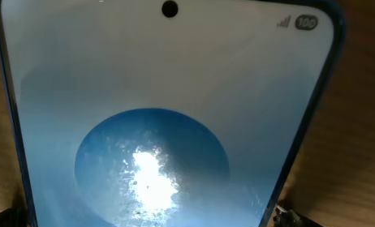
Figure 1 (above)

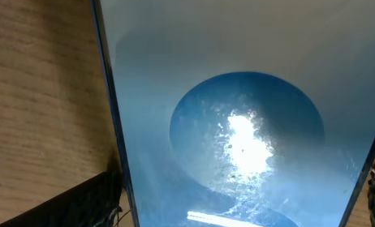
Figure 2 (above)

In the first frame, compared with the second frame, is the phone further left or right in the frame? left
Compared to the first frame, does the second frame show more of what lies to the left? yes
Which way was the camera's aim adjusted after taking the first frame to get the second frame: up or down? down
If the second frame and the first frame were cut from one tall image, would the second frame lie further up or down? down
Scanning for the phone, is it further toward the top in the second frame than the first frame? yes
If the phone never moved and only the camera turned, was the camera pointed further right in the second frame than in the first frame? no
